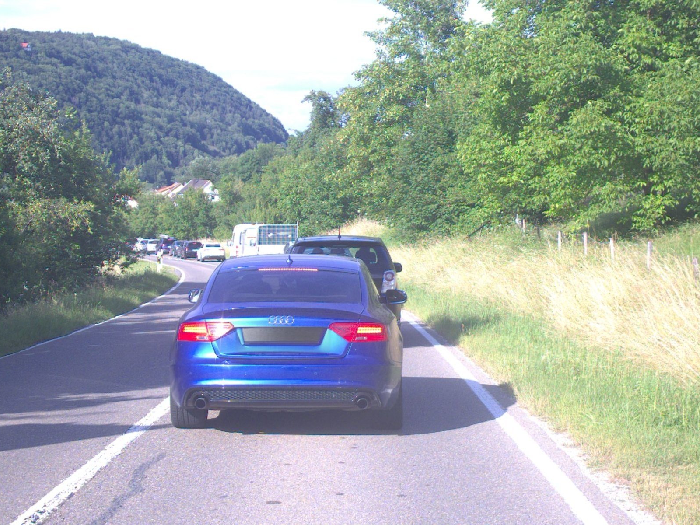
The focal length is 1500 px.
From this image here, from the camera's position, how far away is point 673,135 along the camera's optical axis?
38.3 m

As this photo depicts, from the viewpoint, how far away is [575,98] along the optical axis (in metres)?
39.4

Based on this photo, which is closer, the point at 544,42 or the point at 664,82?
the point at 664,82

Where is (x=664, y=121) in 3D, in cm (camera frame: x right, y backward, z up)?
(797, -3804, 355)

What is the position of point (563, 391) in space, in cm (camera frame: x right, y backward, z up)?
(198, -1391, -119)

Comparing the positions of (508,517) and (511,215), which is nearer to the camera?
(508,517)

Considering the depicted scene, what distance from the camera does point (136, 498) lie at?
8683mm

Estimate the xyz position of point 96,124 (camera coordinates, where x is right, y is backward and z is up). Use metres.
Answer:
(-8.08, -47.64, 4.37)

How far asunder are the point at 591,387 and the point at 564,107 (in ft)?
83.6

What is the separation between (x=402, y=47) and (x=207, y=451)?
63040 mm

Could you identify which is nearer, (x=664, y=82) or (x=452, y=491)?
(x=452, y=491)

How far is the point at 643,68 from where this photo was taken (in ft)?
128

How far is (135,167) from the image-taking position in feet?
155

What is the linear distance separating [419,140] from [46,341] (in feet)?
150

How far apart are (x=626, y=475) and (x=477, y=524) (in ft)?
6.03

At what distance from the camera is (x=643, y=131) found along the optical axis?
39.4 meters

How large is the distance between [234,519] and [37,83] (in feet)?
111

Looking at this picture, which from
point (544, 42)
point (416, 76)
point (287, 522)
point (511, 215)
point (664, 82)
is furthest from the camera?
point (416, 76)

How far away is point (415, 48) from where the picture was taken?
7563 cm

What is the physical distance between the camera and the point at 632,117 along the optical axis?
38.7 metres

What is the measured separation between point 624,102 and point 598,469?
2891 centimetres

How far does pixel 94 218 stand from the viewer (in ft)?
119

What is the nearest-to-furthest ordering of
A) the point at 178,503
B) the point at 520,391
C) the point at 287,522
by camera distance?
the point at 287,522 < the point at 178,503 < the point at 520,391
